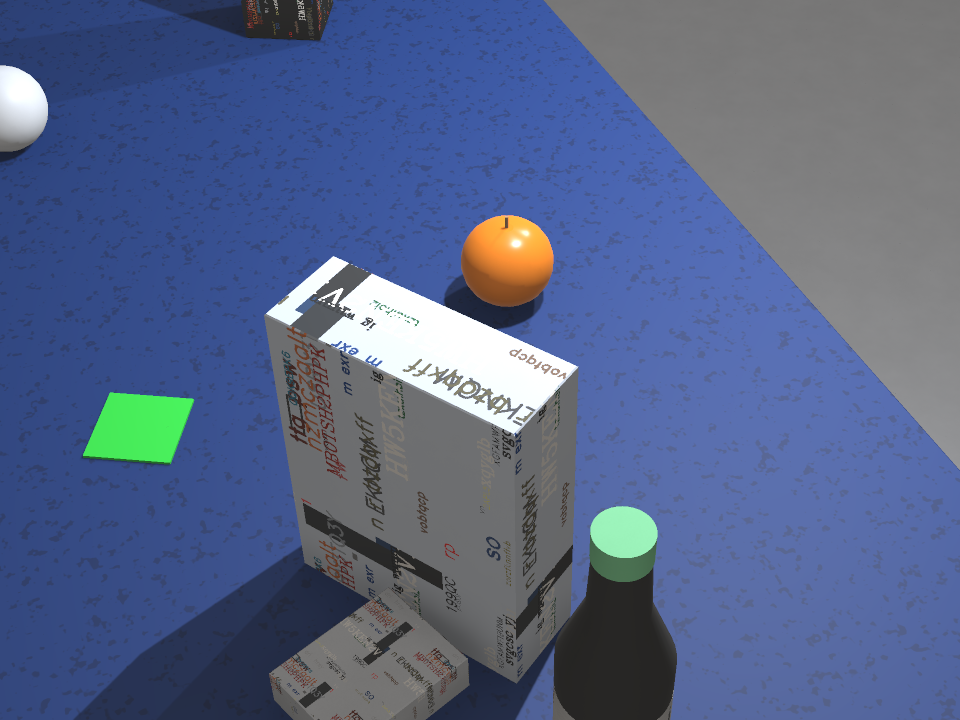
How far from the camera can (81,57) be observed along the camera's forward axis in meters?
1.392

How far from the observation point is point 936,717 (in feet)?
2.819

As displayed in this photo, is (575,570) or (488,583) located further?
(575,570)

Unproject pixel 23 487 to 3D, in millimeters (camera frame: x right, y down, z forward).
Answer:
(-307, 86, 1004)

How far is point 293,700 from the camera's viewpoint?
84.7 cm

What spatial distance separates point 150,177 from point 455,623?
55.0 cm

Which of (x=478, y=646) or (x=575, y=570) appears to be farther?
(x=575, y=570)

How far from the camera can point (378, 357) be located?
777 millimetres

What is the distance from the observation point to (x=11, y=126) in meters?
1.242

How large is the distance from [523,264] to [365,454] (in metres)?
0.297

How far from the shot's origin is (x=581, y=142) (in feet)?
4.187

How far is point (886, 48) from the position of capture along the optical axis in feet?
9.069

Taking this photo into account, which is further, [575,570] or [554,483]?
[575,570]

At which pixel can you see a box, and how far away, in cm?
[372,668], 85.8 cm

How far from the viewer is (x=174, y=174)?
49.46 inches

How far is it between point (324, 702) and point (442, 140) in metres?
0.586

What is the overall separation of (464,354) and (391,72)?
0.644m

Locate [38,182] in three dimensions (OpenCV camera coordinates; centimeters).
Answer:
(-37.1, -14.9, 125.2)
